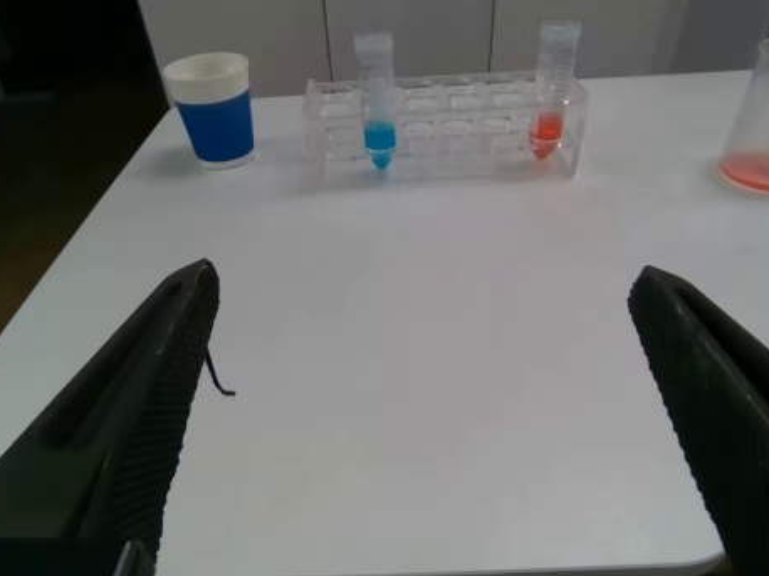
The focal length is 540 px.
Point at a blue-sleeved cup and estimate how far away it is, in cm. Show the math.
Location: (224, 108)
Opposite edges: (204, 55), (212, 167)
Size in the image = sqrt((212 - 204)^2 + (167 - 55)^2) = 112 px
Physical size: about 10.6 cm
Distance from the camera = focal length * physical size / size in the image = 540 * 10.6 / 112 = 51.1 cm
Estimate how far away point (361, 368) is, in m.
0.330
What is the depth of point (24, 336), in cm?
36.8
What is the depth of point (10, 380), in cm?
33.9
